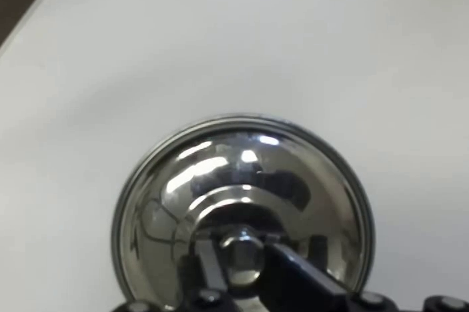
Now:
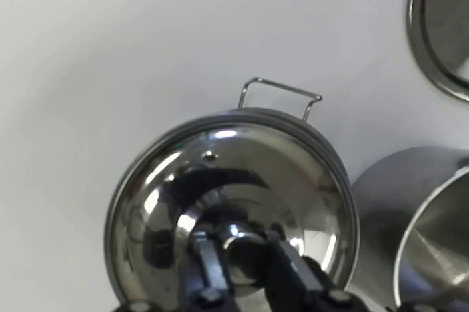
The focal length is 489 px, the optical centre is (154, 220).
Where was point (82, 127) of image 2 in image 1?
out of view
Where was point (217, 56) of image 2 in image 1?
out of view
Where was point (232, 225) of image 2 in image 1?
moved
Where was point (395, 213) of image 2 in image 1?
out of view
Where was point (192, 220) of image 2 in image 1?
moved
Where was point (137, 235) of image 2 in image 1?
moved
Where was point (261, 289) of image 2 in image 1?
moved
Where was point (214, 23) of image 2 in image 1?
hidden
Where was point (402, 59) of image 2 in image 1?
out of view
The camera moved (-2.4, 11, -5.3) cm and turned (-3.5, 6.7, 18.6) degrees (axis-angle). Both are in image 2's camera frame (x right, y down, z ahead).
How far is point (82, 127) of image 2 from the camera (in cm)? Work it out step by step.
Same point in image 1: out of view, so can't triangulate
Depth by eye ≈ 25.6 cm
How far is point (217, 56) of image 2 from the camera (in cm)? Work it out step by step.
Same point in image 1: out of view, so can't triangulate
Depth by eye ≈ 25.1 cm
